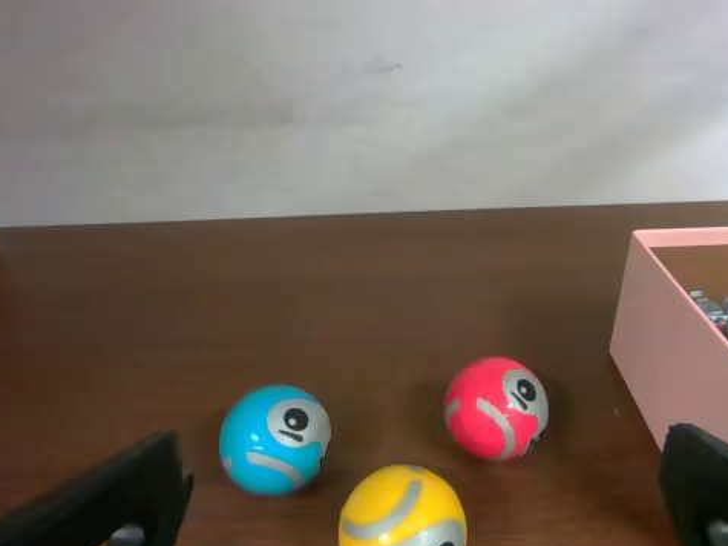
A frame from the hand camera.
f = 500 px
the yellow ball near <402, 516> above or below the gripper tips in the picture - below
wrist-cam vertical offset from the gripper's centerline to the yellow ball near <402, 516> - down: 110 mm
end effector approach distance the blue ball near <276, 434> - 119 mm
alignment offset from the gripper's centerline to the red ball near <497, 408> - right: 37 mm; down: 109 mm
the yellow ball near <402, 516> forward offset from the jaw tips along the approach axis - 72 mm
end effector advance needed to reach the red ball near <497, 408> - 139 mm
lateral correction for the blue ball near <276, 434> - left
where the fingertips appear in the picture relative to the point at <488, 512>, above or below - above
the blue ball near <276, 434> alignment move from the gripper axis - left: 77 mm; down: 110 mm
